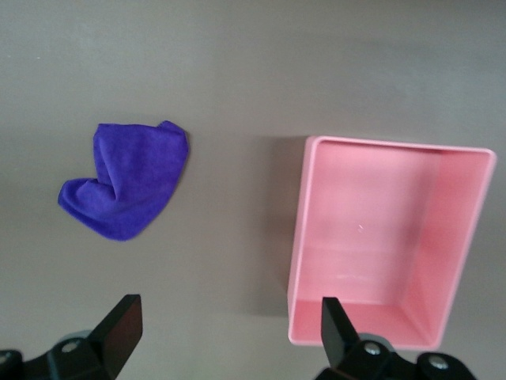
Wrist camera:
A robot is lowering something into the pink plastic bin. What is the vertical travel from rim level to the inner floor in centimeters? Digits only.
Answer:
9.2
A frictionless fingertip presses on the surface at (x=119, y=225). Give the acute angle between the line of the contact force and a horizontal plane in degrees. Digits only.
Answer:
74
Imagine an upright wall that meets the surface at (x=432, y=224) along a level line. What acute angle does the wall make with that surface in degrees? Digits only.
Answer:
3
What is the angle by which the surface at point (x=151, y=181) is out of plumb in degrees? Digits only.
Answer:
67
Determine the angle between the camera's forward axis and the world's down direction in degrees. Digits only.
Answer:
16
